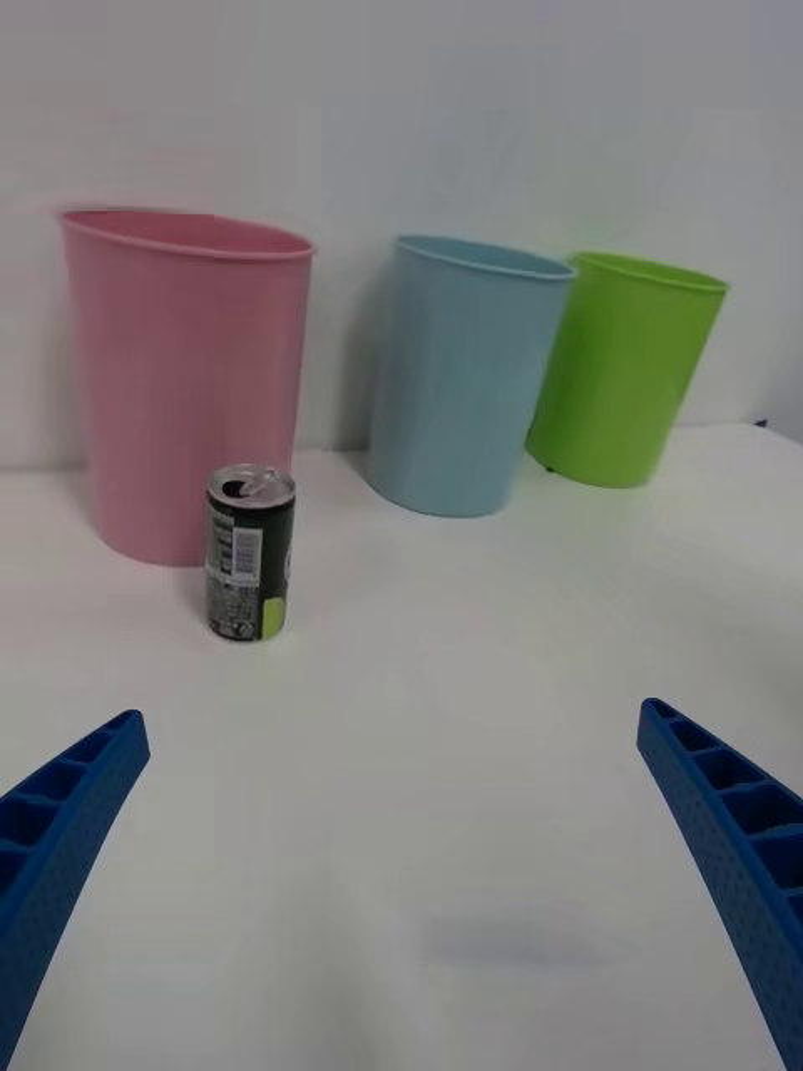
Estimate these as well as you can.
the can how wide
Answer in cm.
approximately 4.9 cm
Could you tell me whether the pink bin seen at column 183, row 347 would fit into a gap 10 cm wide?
no
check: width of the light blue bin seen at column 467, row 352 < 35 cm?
yes
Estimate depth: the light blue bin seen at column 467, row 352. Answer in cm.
approximately 53.4 cm
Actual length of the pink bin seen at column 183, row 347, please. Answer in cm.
approximately 26.3 cm
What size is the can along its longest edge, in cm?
approximately 11.0 cm
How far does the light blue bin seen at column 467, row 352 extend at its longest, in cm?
approximately 26.5 cm
